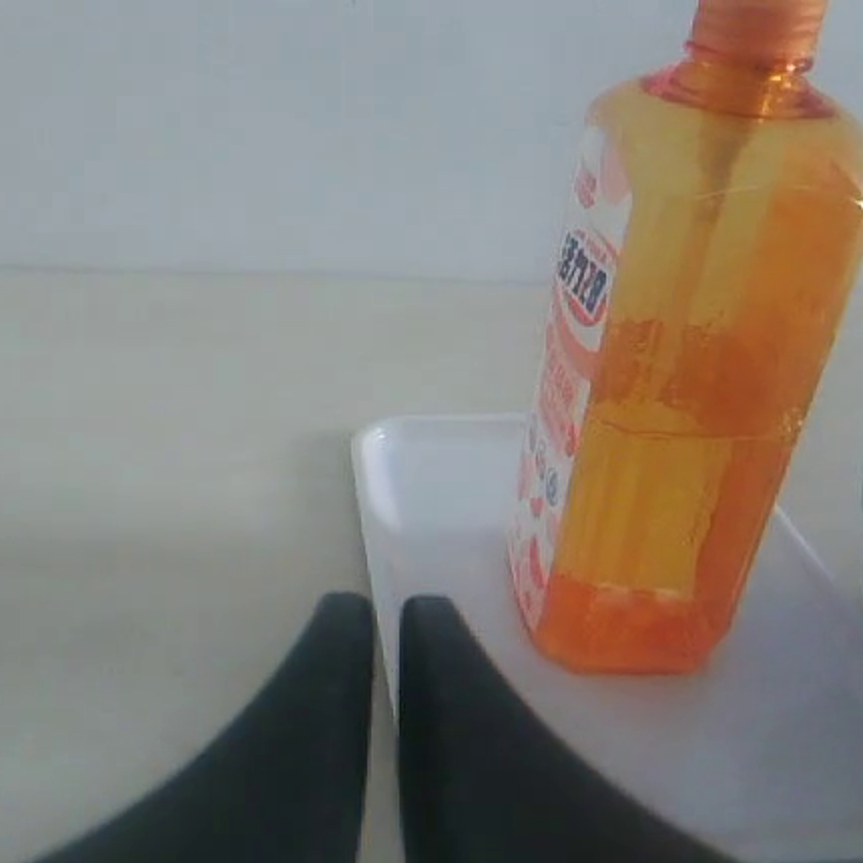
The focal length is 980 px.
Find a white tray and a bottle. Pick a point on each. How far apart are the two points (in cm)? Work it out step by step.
White tray: pixel (787, 753), depth: about 36.0 cm
Bottle: pixel (723, 199), depth: about 28.1 cm
Offset in the image plane: about 18.8 cm
Depth offset = 36.0 - 28.1 = 7.9 cm
Total distance = sqrt(offset in the image plane^2 + depth offset^2) = sqrt(18.8^2 + 7.9^2) = 20.4 cm
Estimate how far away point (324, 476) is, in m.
0.49
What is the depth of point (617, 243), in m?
0.29
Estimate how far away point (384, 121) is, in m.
0.65
